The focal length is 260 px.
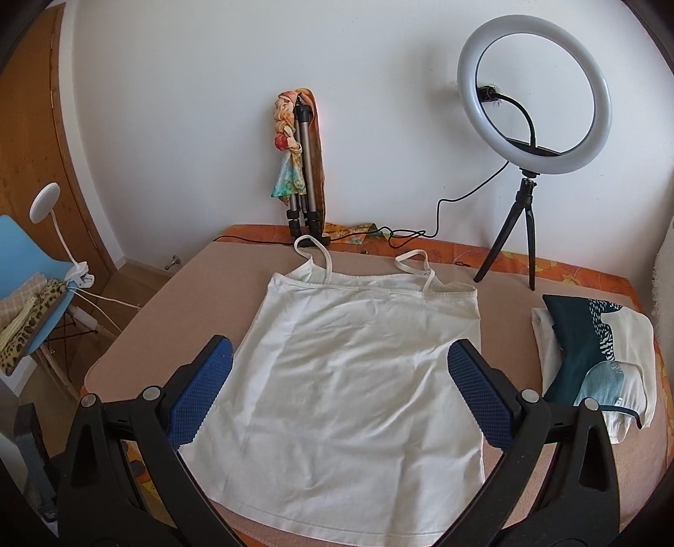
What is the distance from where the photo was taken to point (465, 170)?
0.439m

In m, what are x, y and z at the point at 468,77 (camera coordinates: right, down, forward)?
(0.190, -0.279, 0.272)

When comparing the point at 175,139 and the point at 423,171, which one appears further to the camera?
the point at 175,139

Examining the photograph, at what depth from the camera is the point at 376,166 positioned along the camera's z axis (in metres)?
0.499

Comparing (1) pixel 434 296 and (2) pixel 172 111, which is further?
(2) pixel 172 111

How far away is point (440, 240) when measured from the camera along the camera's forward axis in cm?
55.1

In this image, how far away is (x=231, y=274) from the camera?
520mm

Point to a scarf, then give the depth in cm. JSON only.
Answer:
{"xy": [299, 168], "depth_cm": 48.5}

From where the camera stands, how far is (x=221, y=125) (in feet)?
1.761

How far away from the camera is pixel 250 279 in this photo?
0.501m

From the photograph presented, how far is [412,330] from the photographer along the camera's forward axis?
35.3 centimetres

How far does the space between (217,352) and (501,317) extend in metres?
0.417

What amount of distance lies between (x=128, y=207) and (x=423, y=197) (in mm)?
1262

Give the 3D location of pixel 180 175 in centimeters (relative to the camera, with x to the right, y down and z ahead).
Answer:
(-50.5, -29.0, 68.2)

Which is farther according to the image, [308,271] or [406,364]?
[308,271]

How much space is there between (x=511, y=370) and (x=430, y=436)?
156 millimetres

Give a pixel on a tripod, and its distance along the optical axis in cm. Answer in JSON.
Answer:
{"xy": [525, 195], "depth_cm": 34.2}

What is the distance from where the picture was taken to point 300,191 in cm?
50.8

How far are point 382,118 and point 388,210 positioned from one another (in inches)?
7.96
